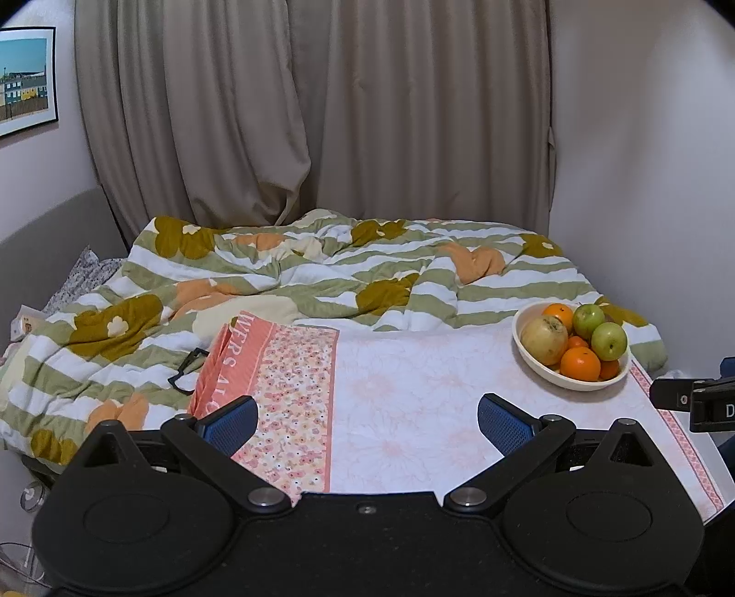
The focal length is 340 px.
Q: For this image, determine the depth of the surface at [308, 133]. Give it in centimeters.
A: 128.0
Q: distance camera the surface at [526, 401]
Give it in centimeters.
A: 40.3
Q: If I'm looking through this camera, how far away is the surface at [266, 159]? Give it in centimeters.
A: 125.0
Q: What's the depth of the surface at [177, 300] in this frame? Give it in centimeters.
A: 91.5
